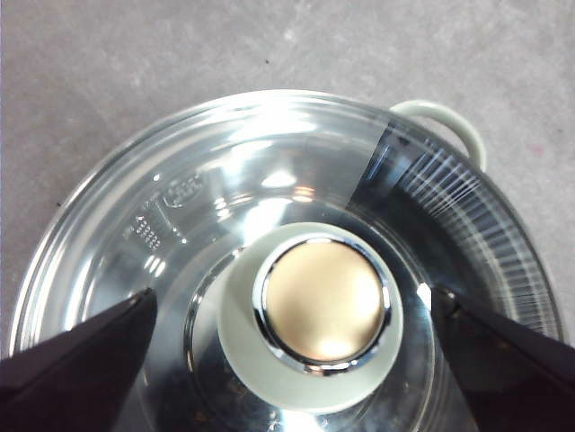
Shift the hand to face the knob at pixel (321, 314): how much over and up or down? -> Right by 0.9cm, down by 0.3cm
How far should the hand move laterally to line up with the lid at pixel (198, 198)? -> Left by 5.4cm
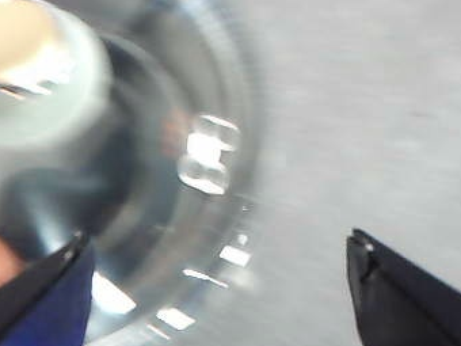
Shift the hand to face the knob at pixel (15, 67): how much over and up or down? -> Left by 7.9cm, up by 1.0cm
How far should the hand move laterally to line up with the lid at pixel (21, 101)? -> Left by 8.0cm
